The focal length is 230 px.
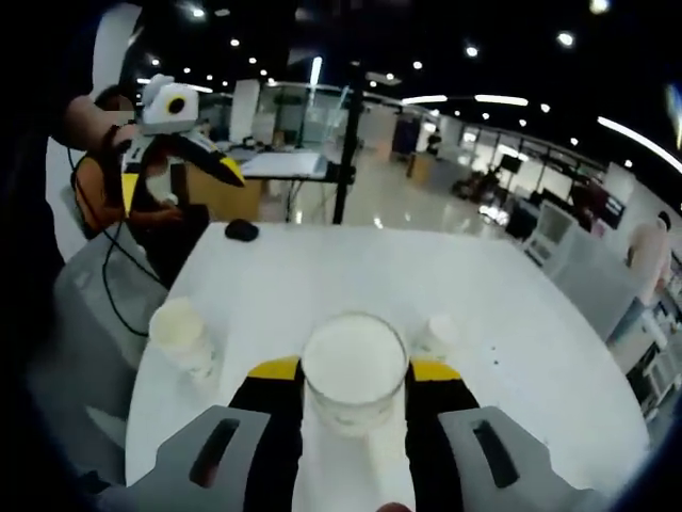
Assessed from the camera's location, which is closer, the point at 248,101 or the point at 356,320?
the point at 356,320

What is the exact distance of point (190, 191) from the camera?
1629mm

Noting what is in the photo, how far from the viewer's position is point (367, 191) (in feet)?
13.090

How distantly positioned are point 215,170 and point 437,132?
19.129 ft

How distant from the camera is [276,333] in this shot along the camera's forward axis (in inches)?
12.71

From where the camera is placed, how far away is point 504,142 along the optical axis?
3895 millimetres

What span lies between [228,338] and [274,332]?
74mm

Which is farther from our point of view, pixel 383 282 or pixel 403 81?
pixel 403 81

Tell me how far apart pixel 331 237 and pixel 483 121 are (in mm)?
5807

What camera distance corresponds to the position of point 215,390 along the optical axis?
8.60 inches

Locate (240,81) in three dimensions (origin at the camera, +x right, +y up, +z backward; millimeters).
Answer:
(-2780, 4466, -3814)

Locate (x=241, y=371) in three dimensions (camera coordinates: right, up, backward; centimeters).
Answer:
(-14.9, -15.0, -25.5)

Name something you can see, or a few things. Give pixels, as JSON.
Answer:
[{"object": "seated person", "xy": [144, 203]}]

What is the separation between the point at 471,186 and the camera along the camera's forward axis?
175.19 inches

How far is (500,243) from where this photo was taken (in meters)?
0.848

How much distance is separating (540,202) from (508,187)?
1026 mm

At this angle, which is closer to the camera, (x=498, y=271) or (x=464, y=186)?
(x=498, y=271)

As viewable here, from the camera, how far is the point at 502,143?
3942 mm
